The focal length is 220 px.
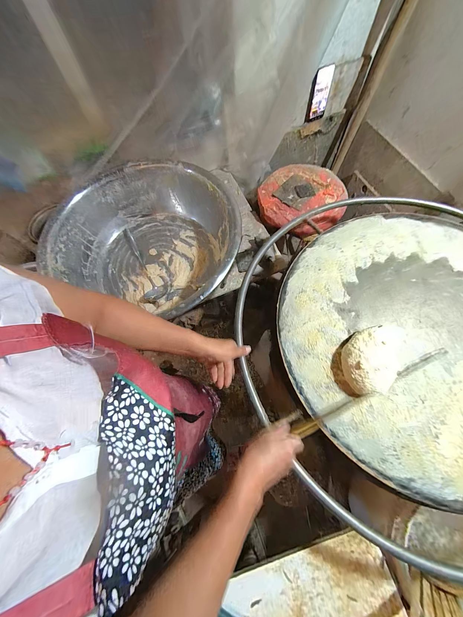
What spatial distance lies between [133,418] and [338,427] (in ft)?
1.25

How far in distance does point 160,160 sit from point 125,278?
426mm

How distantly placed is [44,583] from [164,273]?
2.488 ft

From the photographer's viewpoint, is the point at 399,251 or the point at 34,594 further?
the point at 399,251

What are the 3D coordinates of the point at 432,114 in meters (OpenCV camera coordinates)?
(0.682, -0.660, 0.761)

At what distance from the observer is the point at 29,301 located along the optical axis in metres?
0.19

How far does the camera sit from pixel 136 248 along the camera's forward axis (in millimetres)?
847

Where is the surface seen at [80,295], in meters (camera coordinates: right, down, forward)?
(-0.231, -0.020, 0.342)

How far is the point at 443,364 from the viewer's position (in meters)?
0.46

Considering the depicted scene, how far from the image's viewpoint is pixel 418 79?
0.75m

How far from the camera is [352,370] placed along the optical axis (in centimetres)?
43.1

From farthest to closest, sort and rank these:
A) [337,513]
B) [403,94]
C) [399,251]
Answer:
[403,94] > [399,251] > [337,513]

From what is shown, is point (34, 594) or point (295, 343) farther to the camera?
point (295, 343)

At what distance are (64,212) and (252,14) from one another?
2.615 feet

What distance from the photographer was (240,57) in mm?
694

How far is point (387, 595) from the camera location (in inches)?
18.78

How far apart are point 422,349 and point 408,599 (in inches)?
18.75

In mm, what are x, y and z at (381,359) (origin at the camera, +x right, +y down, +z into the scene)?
(279, 95, 417)

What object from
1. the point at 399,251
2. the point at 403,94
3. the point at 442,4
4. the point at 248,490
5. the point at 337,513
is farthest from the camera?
the point at 403,94

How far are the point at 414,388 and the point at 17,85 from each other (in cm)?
126.6

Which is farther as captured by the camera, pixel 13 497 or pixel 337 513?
pixel 337 513

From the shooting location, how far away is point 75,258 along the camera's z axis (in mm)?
757

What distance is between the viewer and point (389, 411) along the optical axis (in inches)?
17.01
